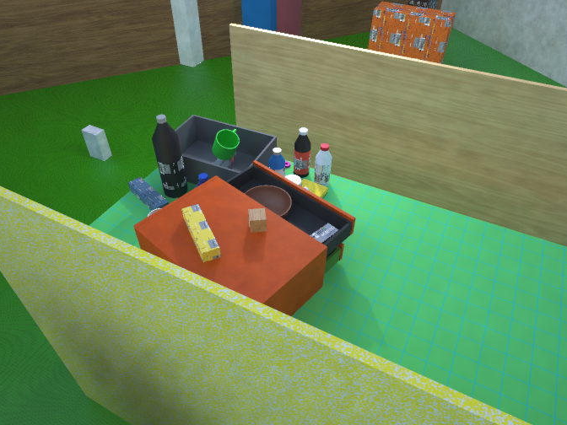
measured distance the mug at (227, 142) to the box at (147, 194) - 0.37 metres
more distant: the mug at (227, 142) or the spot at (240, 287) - The mug at (227, 142)
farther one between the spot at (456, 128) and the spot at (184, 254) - The spot at (456, 128)
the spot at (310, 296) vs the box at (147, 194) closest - The spot at (310, 296)
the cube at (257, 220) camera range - 1.17 metres
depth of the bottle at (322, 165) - 1.55 metres
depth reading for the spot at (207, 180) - 1.36 metres
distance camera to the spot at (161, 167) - 1.47 metres
